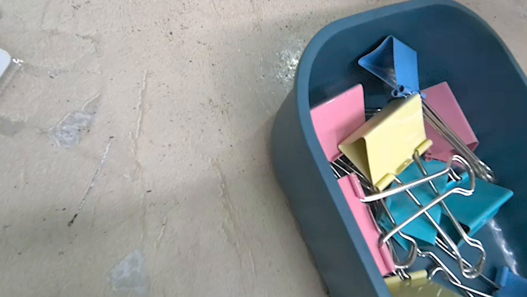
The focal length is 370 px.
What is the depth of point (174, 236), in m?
0.17
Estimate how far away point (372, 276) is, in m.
0.13
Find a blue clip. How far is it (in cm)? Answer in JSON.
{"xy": [390, 61], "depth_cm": 21.4}
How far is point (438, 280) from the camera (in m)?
0.22
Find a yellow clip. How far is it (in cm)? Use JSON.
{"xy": [379, 146], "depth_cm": 20.4}
